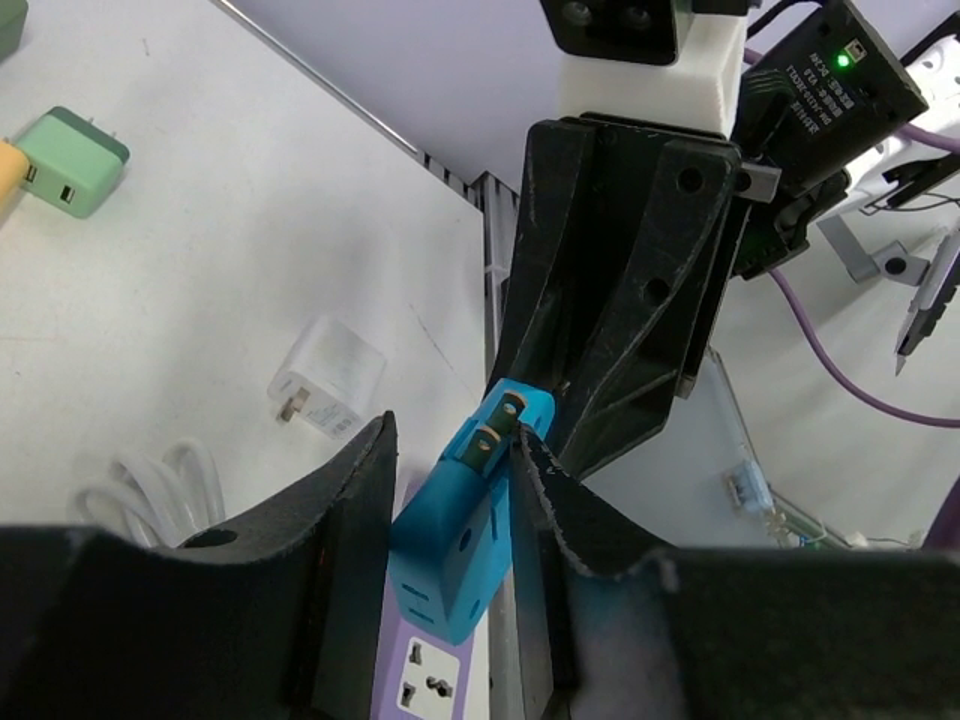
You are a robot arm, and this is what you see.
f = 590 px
To bring the camera into contact with one of the purple power strip or the blue plug located at (452, 558), which needs less travel?
=> the blue plug
Which statement about distance from the camera is true: the blue plug located at (452, 558) is nearer or the purple power strip is nearer?
=> the blue plug is nearer
Going by the picture, should the white plug located at (324, 383) be shifted left or right to make it less off-centre?
=> right
